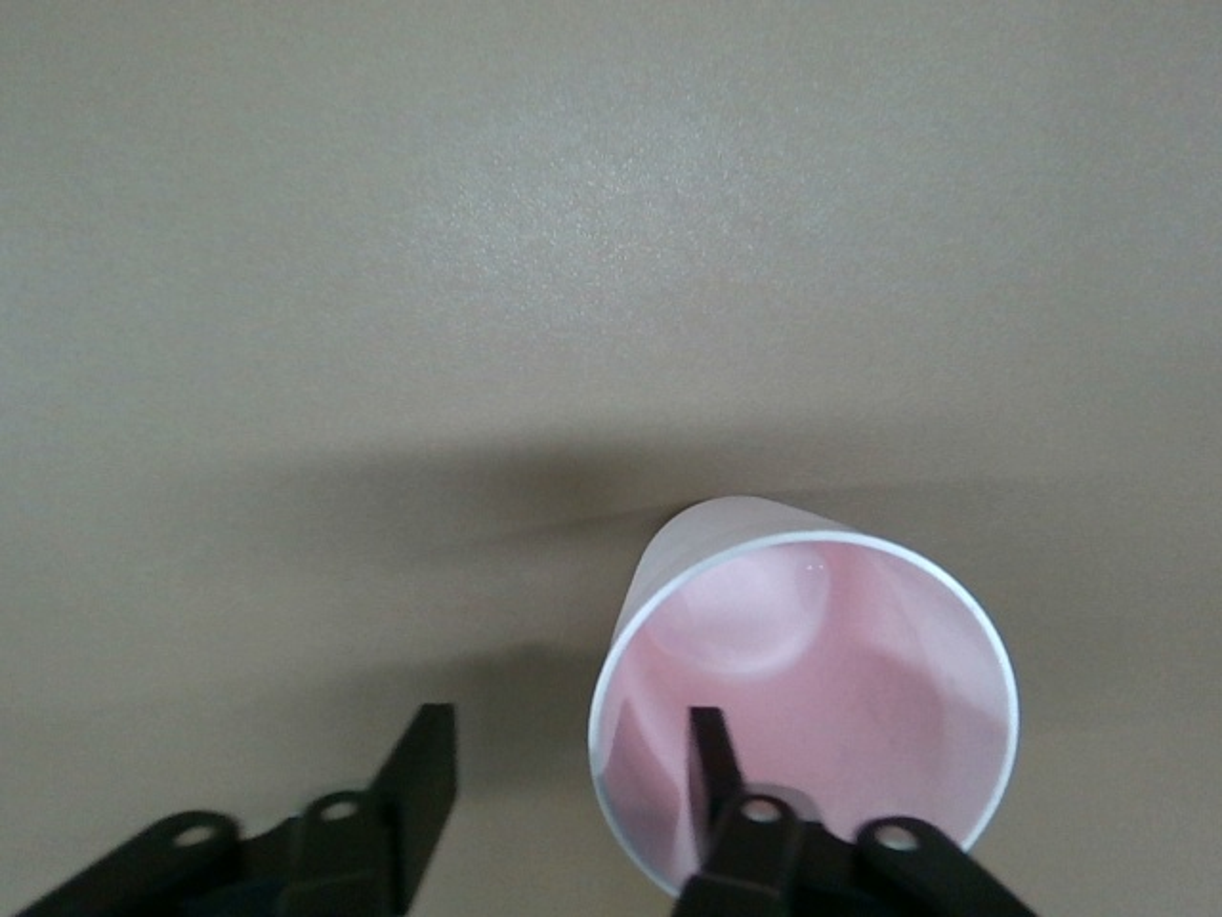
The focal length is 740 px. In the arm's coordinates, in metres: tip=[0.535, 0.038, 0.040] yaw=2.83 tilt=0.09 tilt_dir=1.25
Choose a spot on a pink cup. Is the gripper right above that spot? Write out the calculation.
Pink cup: pixel (854, 667)
Going straight down, the gripper lands at: (581, 651)
Offset right in the image ≈ 0.069 m
Offset up in the image ≈ 0.007 m (measured parallel to the ground, though from here the point appears below the landing spot)
Image right, in the arm's axes = (cos(yaw), sin(yaw)) = (cos(2.83), sin(2.83)) = (-0.952, 0.307)
Image up, in the arm's axes = (-sin(yaw), cos(yaw)) = (-0.307, -0.952)
Move = offset right × image right + offset up × image up = 0.069 × (-0.952, 0.307) + 0.007 × (-0.307, -0.952) = (-0.068, 0.015) m
Target = tip + move = (0.535, 0.038) + (-0.068, 0.015) = (0.467, 0.053) m
Length of the move = √((-0.068)² + 0.015²) = 0.070 m
Lined up (within 0.02 m)? 0.070 ≥ 0.02, so no
